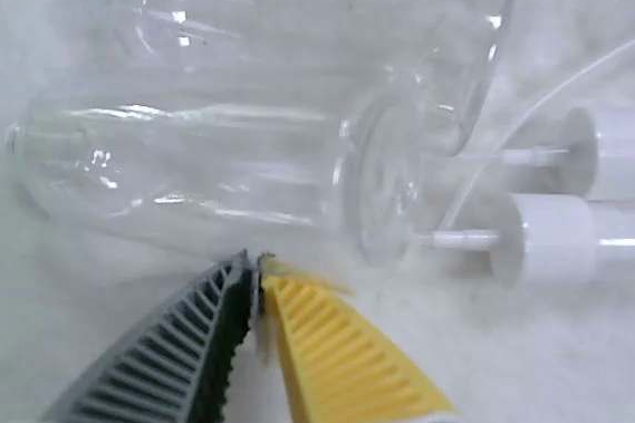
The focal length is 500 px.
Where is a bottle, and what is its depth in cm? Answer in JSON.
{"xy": [201, 162], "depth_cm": 15.2}
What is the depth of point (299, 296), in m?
0.12
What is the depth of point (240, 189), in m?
0.15
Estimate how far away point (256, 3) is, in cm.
16.7
